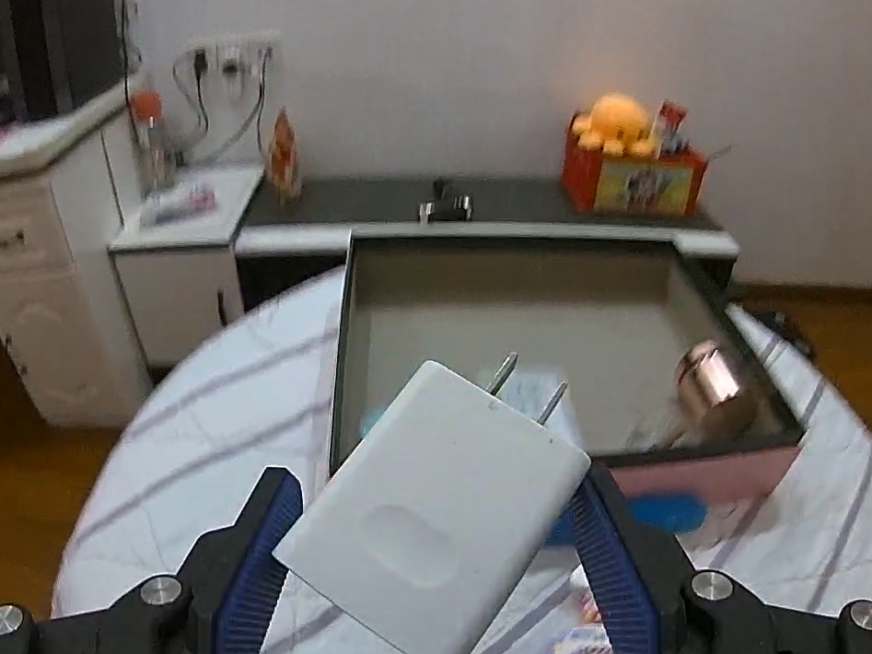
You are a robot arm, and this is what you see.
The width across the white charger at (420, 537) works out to 3.7 centimeters.
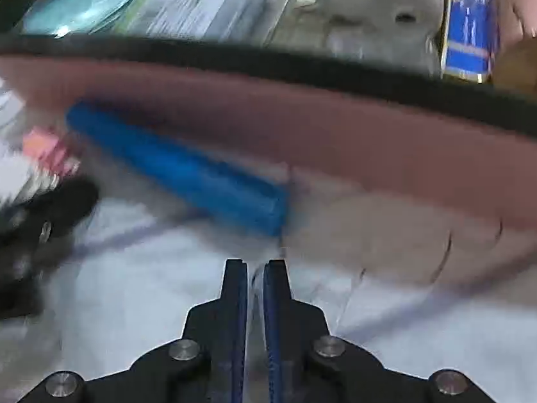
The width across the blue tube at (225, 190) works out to 1.5 centimeters.
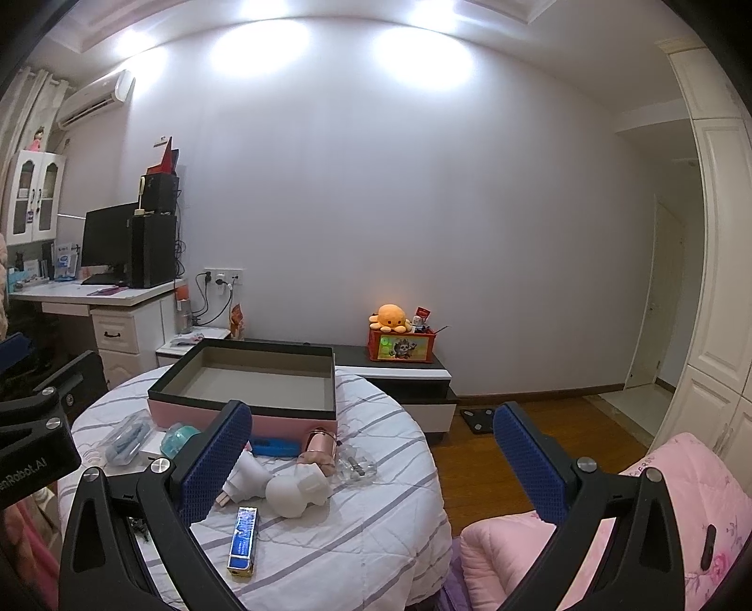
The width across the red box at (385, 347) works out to 15.0 centimeters.
